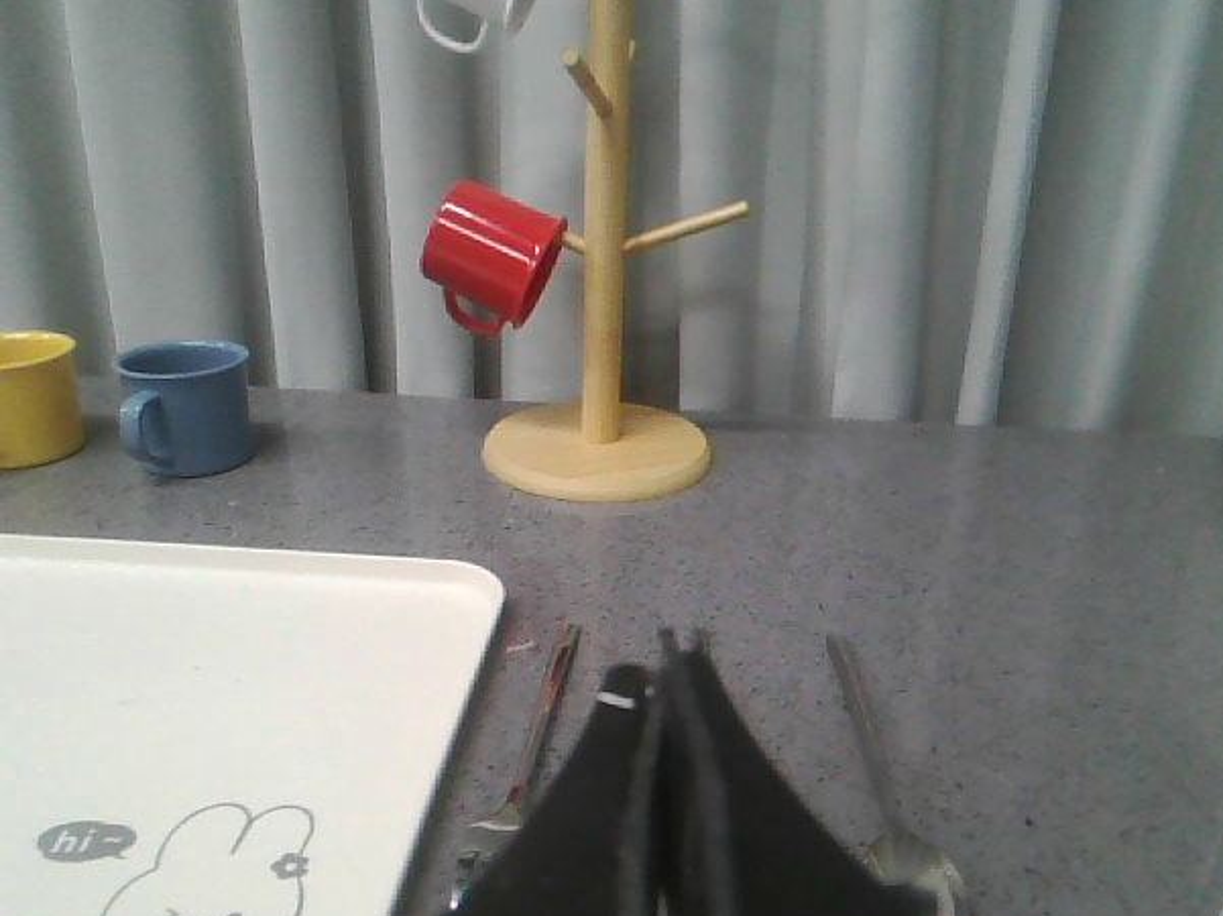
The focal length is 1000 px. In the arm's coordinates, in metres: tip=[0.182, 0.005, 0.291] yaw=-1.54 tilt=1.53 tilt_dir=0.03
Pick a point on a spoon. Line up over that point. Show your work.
Spoon: pixel (890, 803)
Going straight down, the gripper lands: below the image
Offset right in the image: about 0.080 m
Offset up in the image: about 0.197 m
Image right, in the arm's axes = (cos(yaw), sin(yaw)) = (cos(-1.54), sin(-1.54)) = (0.031, -1.000)
Image up, in the arm's axes = (-sin(yaw), cos(yaw)) = (1.000, 0.031)
Move = offset right * image right + offset up * image up = 0.080 * (0.031, -1.000) + 0.197 * (1.000, 0.031) = (0.199, -0.074) m
New position = tip + move = (0.182, 0.005) + (0.199, -0.074) = (0.381, -0.069) m
Length of the move = sqrt(0.199^2 + (-0.074)^2) = 0.212 m
Lined up before moving (within 0.02 m)? 0.212 >= 0.02, so no
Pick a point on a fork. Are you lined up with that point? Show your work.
Fork: pixel (532, 741)
Going straight down, the gripper lands: below the image
Offset right in the image: about -0.053 m
Offset up in the image: about 0.224 m
Image right, in the arm's axes = (cos(yaw), sin(yaw)) = (cos(-1.54), sin(-1.54)) = (0.031, -1.000)
Image up, in the arm's axes = (-sin(yaw), cos(yaw)) = (1.000, 0.031)
Move = offset right * image right + offset up * image up = -0.053 * (0.031, -1.000) + 0.224 * (1.000, 0.031) = (0.222, 0.060) m
New position = tip + move = (0.182, 0.005) + (0.222, 0.060) = (0.404, 0.065) m
Length of the move = sqrt(0.222^2 + 0.060^2) = 0.230 m
Lined up (within 0.02 m)? 0.230 >= 0.02, so no
